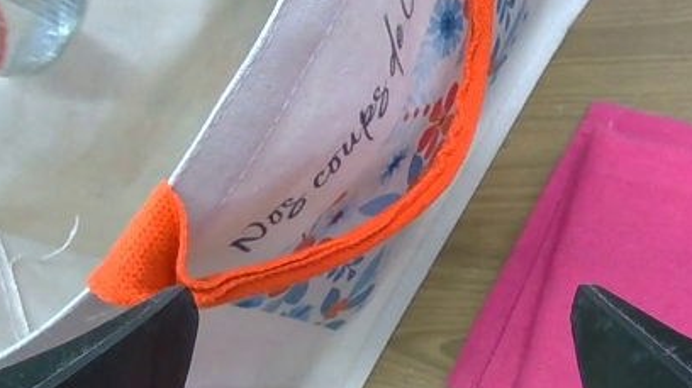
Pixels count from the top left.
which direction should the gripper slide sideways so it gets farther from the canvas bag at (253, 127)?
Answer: right
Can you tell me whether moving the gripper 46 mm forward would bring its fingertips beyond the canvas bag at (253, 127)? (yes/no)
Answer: no
